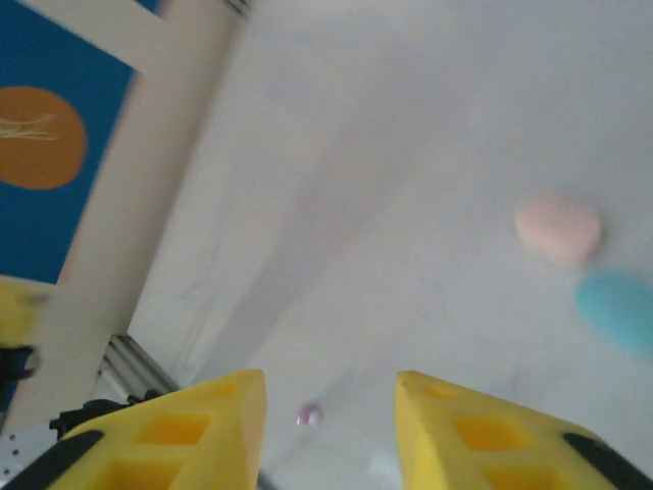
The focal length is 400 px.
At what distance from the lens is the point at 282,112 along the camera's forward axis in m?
0.616

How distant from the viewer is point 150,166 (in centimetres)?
78.0

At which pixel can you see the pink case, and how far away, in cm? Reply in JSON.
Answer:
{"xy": [556, 227], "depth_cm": 29.4}

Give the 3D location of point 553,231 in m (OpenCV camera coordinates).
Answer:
(0.169, -0.010, 0.294)

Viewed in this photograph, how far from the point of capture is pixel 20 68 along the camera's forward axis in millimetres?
615

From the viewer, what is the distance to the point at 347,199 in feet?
1.558

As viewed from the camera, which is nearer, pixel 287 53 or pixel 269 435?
pixel 269 435

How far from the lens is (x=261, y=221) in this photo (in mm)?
572

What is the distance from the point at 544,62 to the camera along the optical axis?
1.187ft

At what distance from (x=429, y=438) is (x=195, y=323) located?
0.593 metres

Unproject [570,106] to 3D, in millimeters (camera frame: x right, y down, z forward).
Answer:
(208, -117, 336)

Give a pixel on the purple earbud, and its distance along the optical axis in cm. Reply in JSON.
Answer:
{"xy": [308, 414], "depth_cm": 41.2}

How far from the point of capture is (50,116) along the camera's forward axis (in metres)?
0.652

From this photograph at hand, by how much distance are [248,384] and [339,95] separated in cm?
51.4

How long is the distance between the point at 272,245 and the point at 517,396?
34.2 cm

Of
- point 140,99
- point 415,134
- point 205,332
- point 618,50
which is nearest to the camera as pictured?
point 618,50

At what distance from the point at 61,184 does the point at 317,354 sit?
21.73 inches

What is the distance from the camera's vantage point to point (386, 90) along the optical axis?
1.586 ft

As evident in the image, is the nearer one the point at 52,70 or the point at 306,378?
the point at 306,378
